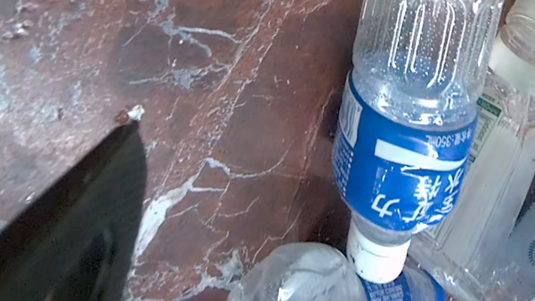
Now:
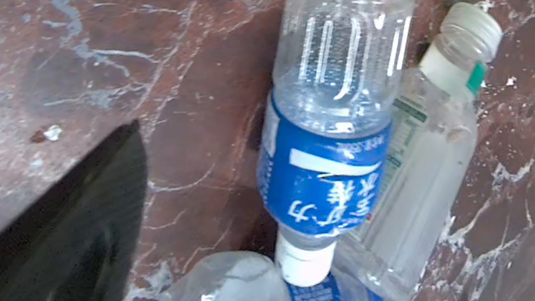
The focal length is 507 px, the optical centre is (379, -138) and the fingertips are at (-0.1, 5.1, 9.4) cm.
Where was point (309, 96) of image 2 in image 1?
[396, 85]
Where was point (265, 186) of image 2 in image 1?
[344, 177]
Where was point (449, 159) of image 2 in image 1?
[523, 156]
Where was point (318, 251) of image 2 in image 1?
[394, 247]
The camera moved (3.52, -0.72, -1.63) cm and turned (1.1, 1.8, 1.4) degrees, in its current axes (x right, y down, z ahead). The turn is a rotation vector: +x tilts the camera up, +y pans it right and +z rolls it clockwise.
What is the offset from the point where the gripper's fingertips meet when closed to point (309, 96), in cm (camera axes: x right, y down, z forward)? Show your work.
Match in image 1: (396, 85)
Lens distortion: small
With the camera's turn undone = (396, 85) rotated by (-1.1, -1.8, -1.4) degrees = (386, 96)
Parallax in x = 386 − 309 = 77 px
Pixels from centre = 386 − 379 = 7 px
Depth = (focal length × move right − pixels from centre × move ahead) ÷ parallax = (507 × 3.52 − 7 × (-1.63)) ÷ 77 = (1784.64 − (-11.41)) ÷ 77 = 1796.05 ÷ 77 = 23.3 cm
Right of the camera ≈ -3.2 cm
Down from the camera ≈ 10.0 cm
From the fingertips = (right, down, depth) − fingertips = (-3.2, 10.0, 23.3) − (-0.1, 5.1, 9.4) = (-3.1, 4.9, 13.9) cm
Between the fingers? no
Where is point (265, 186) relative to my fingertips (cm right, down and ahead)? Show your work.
Match in image 1: (344, 177)
Lens distortion: small
With the camera's turn undone = (344, 177) rotated by (-1.1, -1.8, -1.4) degrees = (335, 192)
Parallax in x = 335 − 265 = 70 px
Pixels from centre = 335 − 379 = -44 px
Depth = (focal length × move right − pixels from centre × move ahead) ÷ parallax = (507 × 3.52 − (-44) × (-1.63)) ÷ 70 = (1784.64 − 71.72) ÷ 70 = 1712.92 ÷ 70 = 24.5 cm
Right of the camera ≈ -5.5 cm
Down from the camera ≈ 14.7 cm
From the fingertips = (right, down, depth) − fingertips = (-5.5, 14.7, 24.5) − (-0.1, 5.1, 9.4) = (-5.4, 9.6, 15.1) cm
Between the fingers? no
